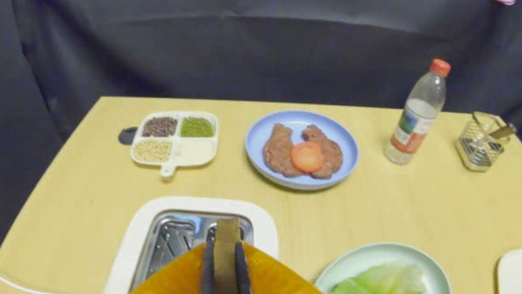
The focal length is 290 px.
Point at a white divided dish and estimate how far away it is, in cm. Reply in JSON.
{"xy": [191, 150], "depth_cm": 49.2}
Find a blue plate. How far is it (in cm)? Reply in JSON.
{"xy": [293, 118], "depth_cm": 57.1}
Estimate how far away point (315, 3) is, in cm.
61.4
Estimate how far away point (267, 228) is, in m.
0.20
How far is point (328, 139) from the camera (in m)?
0.52
